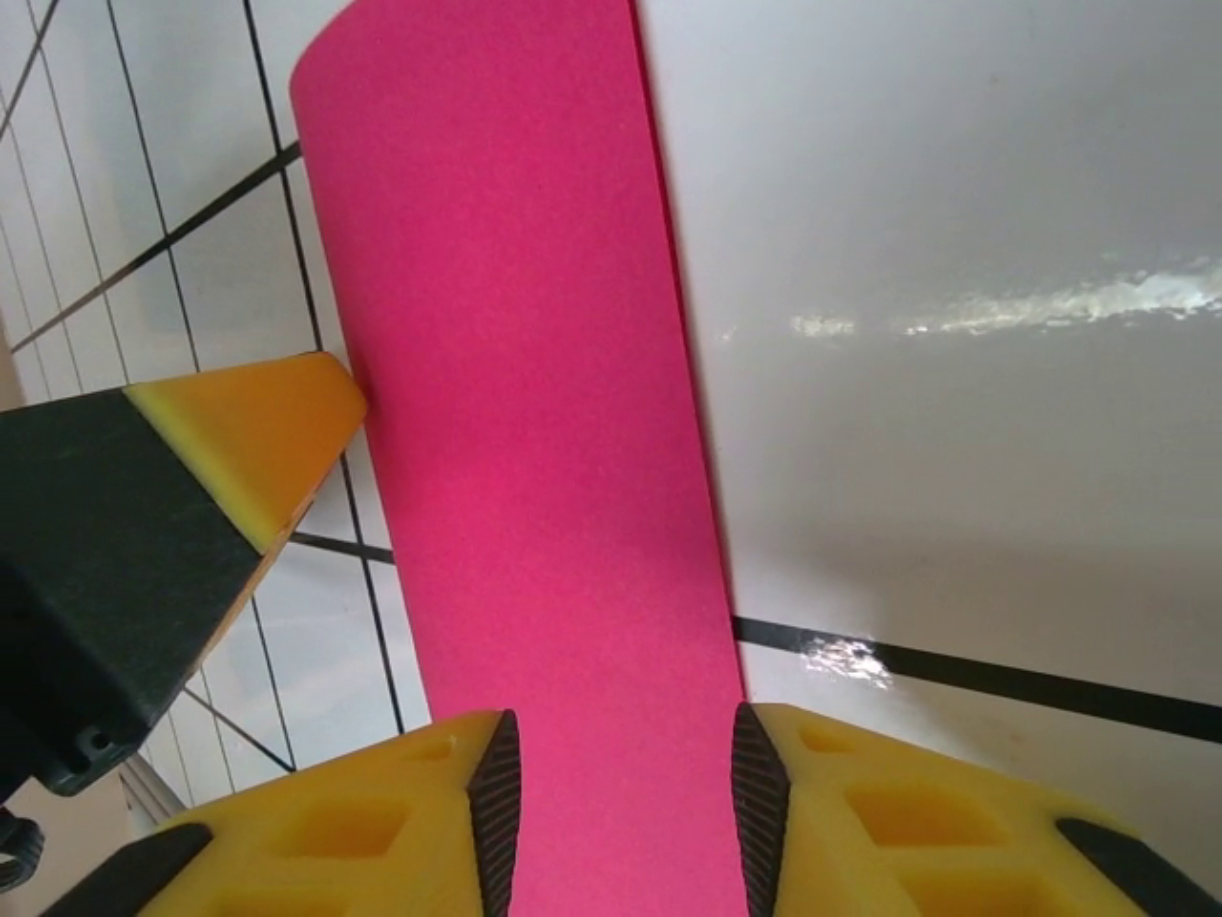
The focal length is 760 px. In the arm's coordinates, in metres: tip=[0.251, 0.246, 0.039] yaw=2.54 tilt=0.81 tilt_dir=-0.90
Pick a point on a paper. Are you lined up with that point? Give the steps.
Paper: pixel (516, 383)
Spot straight below the gripper: (762, 661)
Gap right in the picture ~ -0.052 m
Gap up in the picture ~ 0.037 m
Picture right, in the arm's axes = (cos(yaw), sin(yaw)) = (cos(2.54), sin(2.54)) = (-0.824, 0.566)
Picture up, in the arm's axes = (-sin(yaw), cos(yaw)) = (-0.566, -0.824)
Move = gap right * picture right + gap up * picture up = -0.052 * (-0.824, 0.566) + 0.037 * (-0.566, -0.824) = (0.022, -0.060) m
Goal = tip + move = (0.251, 0.246) + (0.022, -0.060) = (0.273, 0.186) m
Distance to move = sqrt(0.022**2 + (-0.060)**2) = 0.064 m
Lined up (within 0.02 m)? 0.064 >= 0.02, so no
